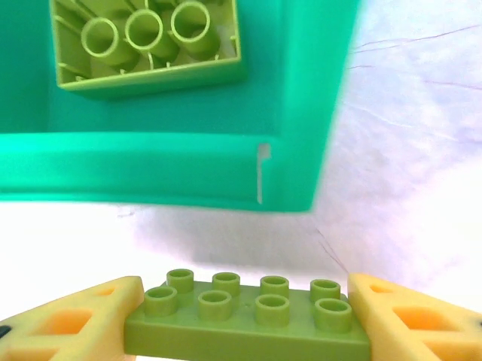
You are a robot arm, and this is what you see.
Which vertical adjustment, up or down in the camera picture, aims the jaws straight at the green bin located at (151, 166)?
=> Up.
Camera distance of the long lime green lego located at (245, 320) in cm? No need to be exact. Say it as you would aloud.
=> Seven centimetres.
